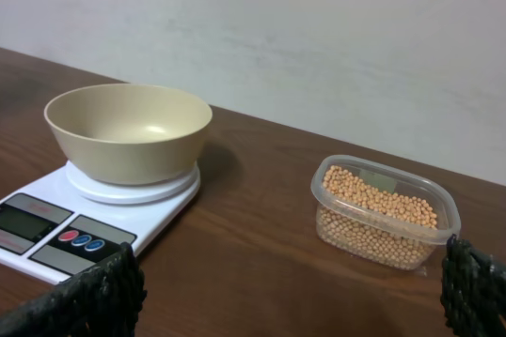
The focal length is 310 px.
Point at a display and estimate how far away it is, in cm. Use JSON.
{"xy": [18, 222], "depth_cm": 28.2}
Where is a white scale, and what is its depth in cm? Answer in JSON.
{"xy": [61, 222], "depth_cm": 28.9}
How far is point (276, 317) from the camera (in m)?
0.265
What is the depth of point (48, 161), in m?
0.401
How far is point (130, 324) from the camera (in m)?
0.091
